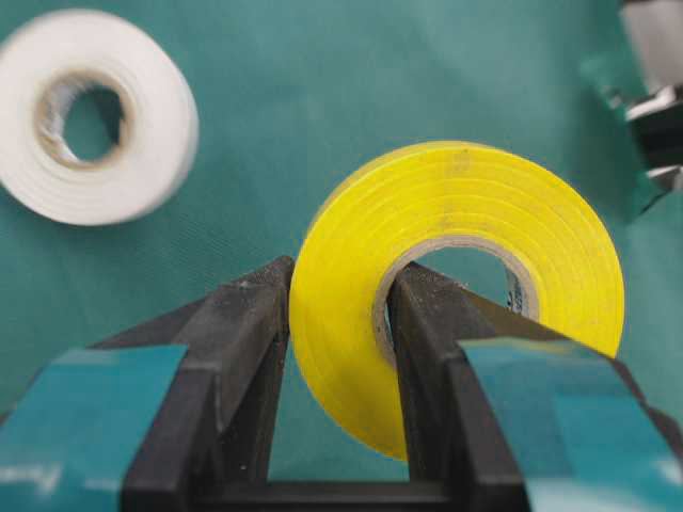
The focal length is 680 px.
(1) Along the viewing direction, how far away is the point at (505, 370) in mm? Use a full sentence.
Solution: From where the picture was taken, the point at (505, 370) is about 84 mm away.
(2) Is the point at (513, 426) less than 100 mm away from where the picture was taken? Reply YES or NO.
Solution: YES.
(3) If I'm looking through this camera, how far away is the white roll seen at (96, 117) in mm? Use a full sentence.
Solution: The estimated depth of the white roll seen at (96, 117) from the camera is 265 mm.
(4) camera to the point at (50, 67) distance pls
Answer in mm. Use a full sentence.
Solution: The camera is separated from the point at (50, 67) by 247 mm.
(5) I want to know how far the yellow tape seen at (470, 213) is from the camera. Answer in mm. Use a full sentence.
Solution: The camera is separated from the yellow tape seen at (470, 213) by 132 mm.
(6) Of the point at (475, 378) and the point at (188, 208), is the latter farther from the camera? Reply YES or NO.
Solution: YES.
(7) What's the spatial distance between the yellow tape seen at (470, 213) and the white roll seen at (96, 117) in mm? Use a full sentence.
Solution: A string stretched from the yellow tape seen at (470, 213) to the white roll seen at (96, 117) would measure 184 mm.
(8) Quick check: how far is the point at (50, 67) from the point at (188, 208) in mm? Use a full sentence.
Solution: The point at (50, 67) and the point at (188, 208) are 72 mm apart.
